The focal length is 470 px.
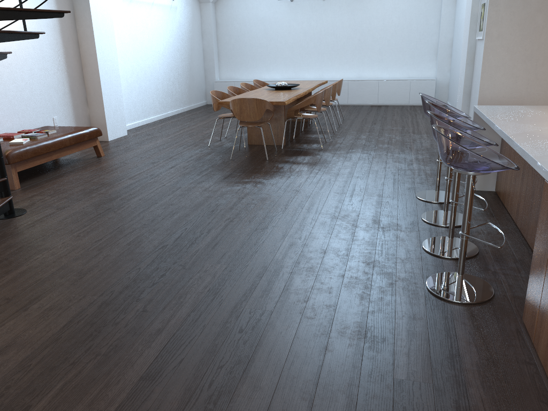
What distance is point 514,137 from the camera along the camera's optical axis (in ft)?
10.3

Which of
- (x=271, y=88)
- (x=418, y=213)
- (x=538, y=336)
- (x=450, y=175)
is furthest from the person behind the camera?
(x=271, y=88)

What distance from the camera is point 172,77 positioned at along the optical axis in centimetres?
1090

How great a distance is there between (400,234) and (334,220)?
0.61 metres

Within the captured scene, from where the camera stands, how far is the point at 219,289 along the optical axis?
305cm

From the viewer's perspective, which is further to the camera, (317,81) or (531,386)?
(317,81)

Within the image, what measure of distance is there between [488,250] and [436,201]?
111cm

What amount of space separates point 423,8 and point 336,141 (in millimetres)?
5677

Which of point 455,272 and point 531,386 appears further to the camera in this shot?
point 455,272

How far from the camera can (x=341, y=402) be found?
2.06m

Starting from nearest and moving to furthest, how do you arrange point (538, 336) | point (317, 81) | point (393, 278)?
point (538, 336), point (393, 278), point (317, 81)

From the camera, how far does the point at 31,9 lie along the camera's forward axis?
4.42 metres

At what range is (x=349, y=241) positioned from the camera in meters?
3.73

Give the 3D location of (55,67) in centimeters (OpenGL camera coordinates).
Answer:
(-331, 209, -718)

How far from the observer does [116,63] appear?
819 cm

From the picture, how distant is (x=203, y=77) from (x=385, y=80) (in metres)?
4.71

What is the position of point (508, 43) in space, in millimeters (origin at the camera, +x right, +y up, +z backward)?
(2750, 1901, -5574)

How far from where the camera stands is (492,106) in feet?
15.1

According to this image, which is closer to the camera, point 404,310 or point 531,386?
point 531,386

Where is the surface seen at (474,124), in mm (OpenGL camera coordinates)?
(1664, 669, -3939)

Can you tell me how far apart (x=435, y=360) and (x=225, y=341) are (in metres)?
1.06

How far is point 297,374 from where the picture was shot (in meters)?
2.24

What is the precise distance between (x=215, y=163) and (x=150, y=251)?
285cm
